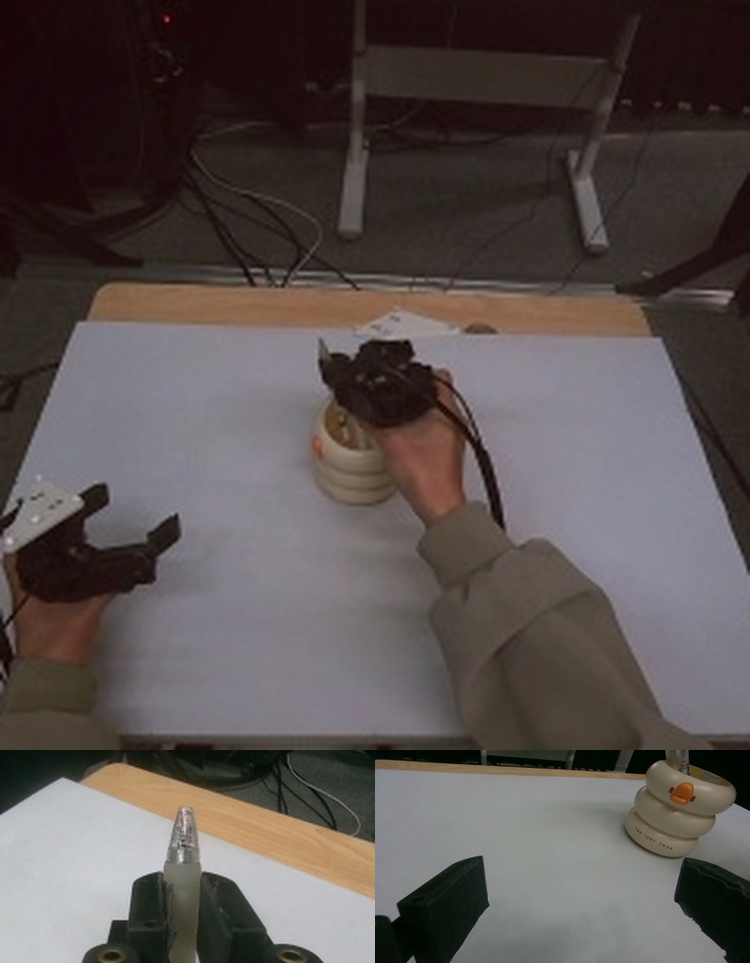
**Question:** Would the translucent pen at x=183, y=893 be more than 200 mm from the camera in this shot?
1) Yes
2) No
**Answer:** 2)

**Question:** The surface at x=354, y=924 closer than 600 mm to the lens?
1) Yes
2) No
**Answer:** 1)

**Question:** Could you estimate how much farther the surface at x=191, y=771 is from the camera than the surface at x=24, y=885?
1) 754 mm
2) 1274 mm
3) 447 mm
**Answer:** 2)

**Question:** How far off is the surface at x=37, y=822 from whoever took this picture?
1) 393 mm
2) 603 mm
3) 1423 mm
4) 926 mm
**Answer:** 1)

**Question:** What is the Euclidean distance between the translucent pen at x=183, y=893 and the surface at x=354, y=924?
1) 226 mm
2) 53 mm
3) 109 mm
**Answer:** 1)

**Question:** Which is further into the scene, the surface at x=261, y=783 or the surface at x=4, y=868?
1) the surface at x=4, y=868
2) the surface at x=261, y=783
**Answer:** 2)

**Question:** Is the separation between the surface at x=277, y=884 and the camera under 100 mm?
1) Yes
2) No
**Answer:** 2)

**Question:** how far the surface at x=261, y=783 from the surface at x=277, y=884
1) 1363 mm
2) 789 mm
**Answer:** 1)

